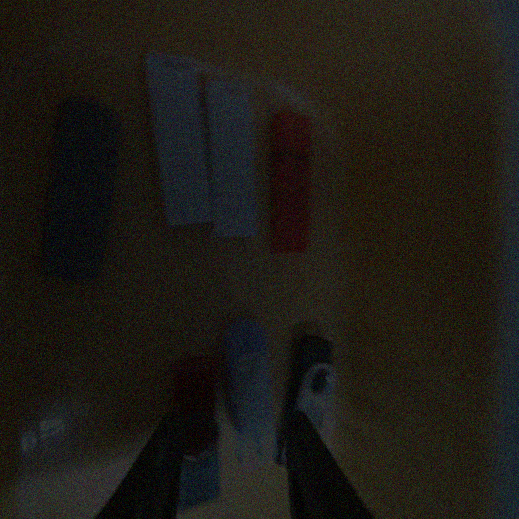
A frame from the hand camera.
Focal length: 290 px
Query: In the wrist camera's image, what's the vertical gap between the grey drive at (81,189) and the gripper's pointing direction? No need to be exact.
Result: 0.06 m up.
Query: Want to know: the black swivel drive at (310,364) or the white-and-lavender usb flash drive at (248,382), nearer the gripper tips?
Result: The white-and-lavender usb flash drive.
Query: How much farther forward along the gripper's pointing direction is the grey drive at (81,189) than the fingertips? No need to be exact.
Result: Approximately 0.03 m.
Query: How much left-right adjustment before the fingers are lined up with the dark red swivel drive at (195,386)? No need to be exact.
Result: 0.02 m to the left.
